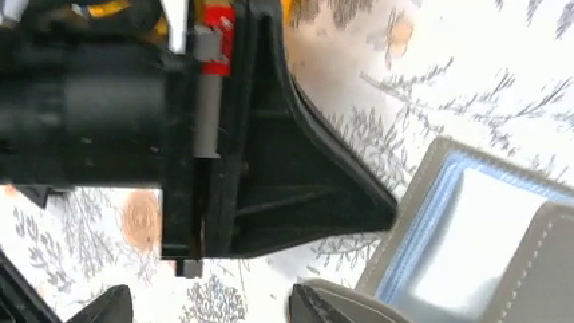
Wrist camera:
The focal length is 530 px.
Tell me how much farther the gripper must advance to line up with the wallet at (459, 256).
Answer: Approx. 47 mm.
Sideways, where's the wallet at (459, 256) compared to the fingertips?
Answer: Something like 100 mm right.
